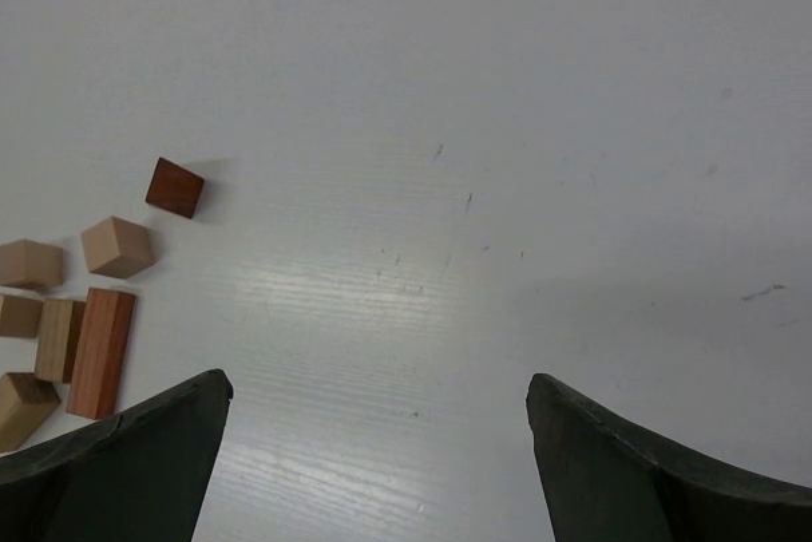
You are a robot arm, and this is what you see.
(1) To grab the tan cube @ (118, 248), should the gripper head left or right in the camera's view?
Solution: left
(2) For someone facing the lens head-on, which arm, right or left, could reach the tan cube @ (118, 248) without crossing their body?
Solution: right
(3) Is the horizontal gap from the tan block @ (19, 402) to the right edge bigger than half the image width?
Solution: yes
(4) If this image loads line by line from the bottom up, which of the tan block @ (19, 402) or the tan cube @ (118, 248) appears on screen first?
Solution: the tan block
